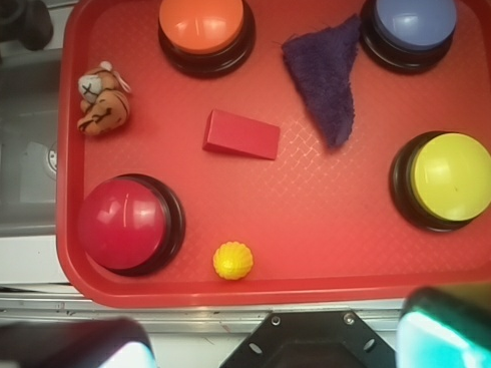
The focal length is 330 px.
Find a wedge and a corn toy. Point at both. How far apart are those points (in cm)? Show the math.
Wedge: at (241, 136), depth ≈ 27.5 cm
Corn toy: at (233, 260), depth ≈ 26.0 cm
Difference in the image plane ≈ 10.1 cm
Depth difference = 27.5 − 26.0 = 1.5 cm
Distance = √(difference in the image plane² + depth difference²) = √(10.1² + 1.5²) = 10.2 cm
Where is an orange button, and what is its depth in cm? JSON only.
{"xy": [203, 19], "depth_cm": 25.4}
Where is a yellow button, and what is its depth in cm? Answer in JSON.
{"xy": [450, 178], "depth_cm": 25.2}
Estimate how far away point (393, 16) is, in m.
0.255
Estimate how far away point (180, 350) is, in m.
0.281
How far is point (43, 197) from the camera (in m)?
0.292
